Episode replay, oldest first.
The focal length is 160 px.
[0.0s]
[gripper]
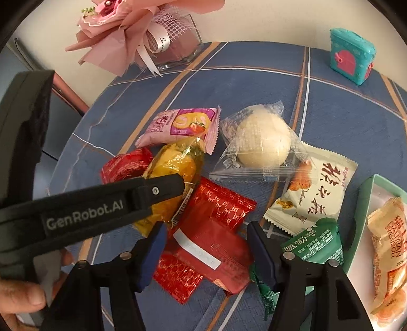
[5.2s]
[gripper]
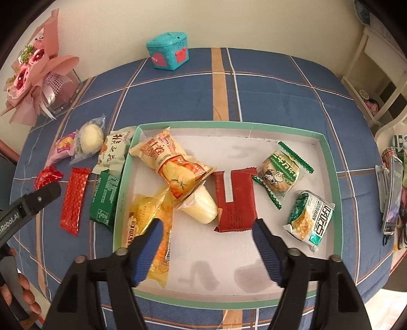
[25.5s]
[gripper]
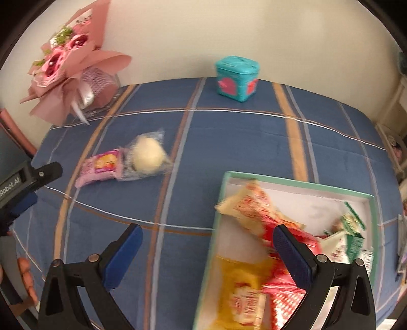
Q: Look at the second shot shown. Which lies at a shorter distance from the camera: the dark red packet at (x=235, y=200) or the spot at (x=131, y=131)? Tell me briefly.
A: That's the dark red packet at (x=235, y=200).
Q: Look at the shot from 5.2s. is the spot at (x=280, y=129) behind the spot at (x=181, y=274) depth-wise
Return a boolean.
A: True
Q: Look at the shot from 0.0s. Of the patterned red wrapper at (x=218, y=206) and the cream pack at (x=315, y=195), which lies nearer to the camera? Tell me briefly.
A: I'd say the cream pack.
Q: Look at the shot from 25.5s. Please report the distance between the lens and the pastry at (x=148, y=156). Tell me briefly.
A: I'd say 20.2 centimeters.
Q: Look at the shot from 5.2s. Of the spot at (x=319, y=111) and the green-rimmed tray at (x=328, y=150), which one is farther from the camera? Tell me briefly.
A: I'd go with the spot at (x=319, y=111).
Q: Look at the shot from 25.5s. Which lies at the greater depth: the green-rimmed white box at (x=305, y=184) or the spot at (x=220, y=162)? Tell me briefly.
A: Farther: the spot at (x=220, y=162)
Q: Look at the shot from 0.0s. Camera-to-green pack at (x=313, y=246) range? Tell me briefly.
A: Around 8.1 centimeters.
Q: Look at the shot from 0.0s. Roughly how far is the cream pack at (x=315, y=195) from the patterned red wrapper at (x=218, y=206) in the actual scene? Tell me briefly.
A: Estimated: 8.5 centimeters.
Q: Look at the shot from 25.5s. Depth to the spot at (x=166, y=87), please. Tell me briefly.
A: Roughly 35.5 centimeters from the viewpoint.
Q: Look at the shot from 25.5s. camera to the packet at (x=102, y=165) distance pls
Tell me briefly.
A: About 21.1 centimeters from the camera.
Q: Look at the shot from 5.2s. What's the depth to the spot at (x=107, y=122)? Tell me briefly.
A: 25.4 centimeters, roughly.
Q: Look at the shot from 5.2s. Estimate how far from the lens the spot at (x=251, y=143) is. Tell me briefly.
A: Looks like 21.7 centimeters.
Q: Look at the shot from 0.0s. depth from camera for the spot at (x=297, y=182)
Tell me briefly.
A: Around 11.7 centimeters.
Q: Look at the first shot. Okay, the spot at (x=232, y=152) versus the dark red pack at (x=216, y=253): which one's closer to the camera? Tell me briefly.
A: I'd say the dark red pack at (x=216, y=253).
